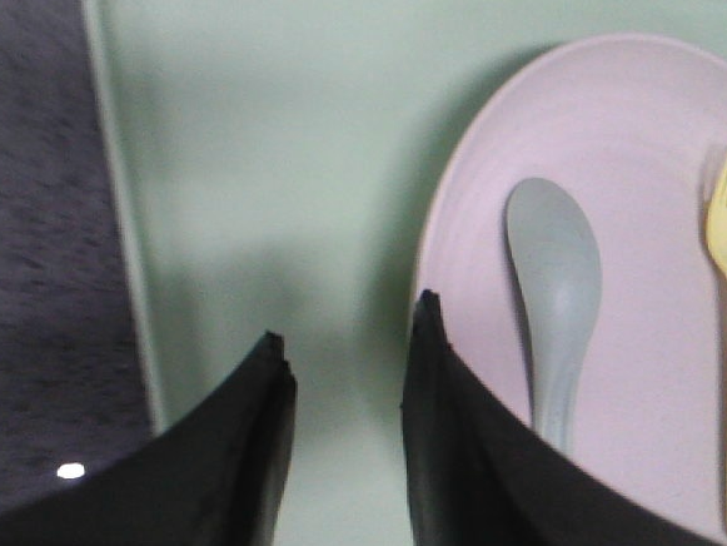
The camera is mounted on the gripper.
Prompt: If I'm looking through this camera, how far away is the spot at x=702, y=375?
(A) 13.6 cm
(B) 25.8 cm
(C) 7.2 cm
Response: B

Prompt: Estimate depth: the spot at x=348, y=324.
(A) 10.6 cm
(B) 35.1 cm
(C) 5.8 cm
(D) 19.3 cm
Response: D

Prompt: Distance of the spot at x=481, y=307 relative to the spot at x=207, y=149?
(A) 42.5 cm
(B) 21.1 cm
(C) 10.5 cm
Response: C

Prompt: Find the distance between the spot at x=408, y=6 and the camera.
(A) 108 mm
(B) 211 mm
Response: B

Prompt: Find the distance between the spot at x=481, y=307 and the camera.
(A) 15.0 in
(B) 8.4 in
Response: B

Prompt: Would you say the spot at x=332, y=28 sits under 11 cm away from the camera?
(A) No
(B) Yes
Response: A

